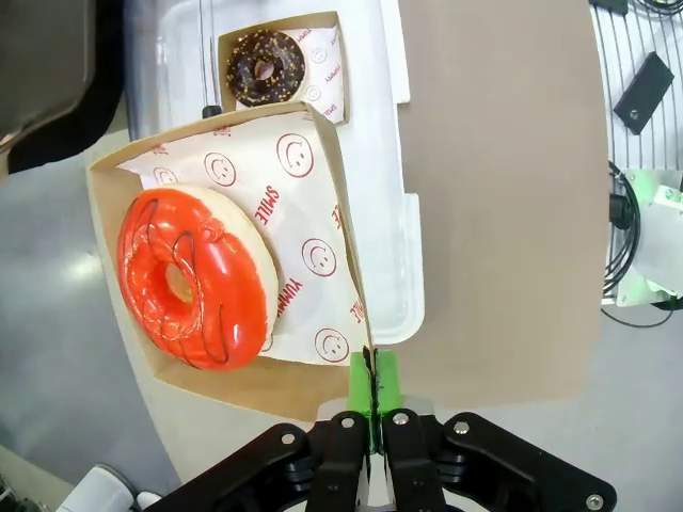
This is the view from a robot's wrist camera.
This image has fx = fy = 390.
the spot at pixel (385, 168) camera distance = 0.417 metres.
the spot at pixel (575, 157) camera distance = 0.410 metres.
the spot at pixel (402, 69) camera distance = 0.390 metres.
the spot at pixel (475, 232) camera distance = 0.439 metres.
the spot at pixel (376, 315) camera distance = 0.465 metres.
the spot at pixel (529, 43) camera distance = 0.379 metres.
